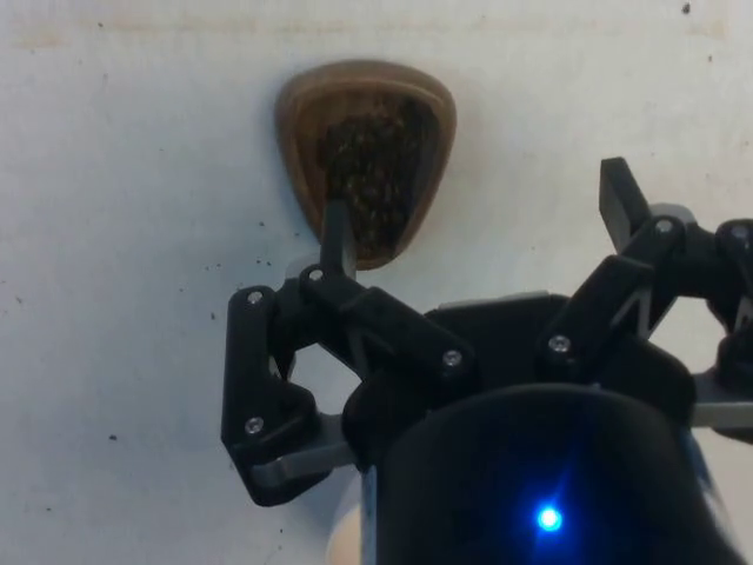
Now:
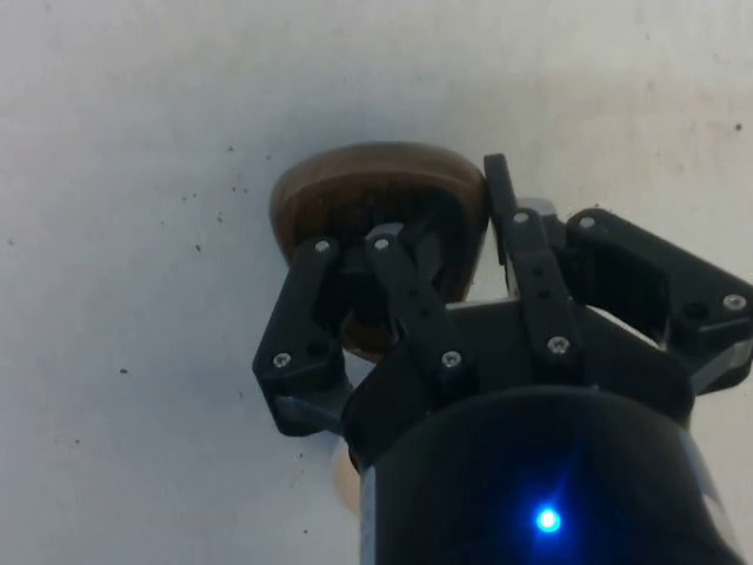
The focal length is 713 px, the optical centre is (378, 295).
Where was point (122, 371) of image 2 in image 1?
[112, 438]
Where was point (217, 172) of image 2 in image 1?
[244, 244]
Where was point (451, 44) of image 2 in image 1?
[480, 145]
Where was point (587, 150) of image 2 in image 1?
[591, 246]
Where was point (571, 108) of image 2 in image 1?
[580, 209]
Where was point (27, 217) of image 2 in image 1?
[42, 276]
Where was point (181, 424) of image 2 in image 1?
[164, 493]
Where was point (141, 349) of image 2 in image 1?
[136, 414]
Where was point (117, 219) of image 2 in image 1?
[135, 284]
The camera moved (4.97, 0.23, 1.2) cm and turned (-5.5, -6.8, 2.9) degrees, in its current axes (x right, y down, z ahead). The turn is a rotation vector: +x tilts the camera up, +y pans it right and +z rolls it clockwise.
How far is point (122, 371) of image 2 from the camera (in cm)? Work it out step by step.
In image 1: (112, 438)
Lens distortion: small
Corrected for the turn = (112, 438) rotated by (5.5, 6.8, -2.9) degrees = (213, 375)
Parallax in x = 213 - 122 = 91 px
Pixels from centre = 213 - 378 = -165 px
Depth = (focal length * move right - pixels from centre * move ahead) / parallax = (713 * 4.97 - (-165) * 1.2) / 91 = (3543.61 - (-198)) / 91 = 3741.61 / 91 = 41.1 cm
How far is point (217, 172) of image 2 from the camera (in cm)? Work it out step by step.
In image 1: (244, 244)
Lens distortion: small
Corrected for the turn = (244, 244) rotated by (5.5, 6.8, -2.9) degrees = (325, 181)
Parallax in x = 325 - 217 = 108 px
Pixels from centre = 325 - 378 = -53 px
Depth = (focal length * move right - pixels from centre * move ahead) / parallax = (713 * 4.97 - (-53) * 1.2) / 108 = (3543.61 - (-63.6)) / 108 = 3607.21 / 108 = 33.4 cm
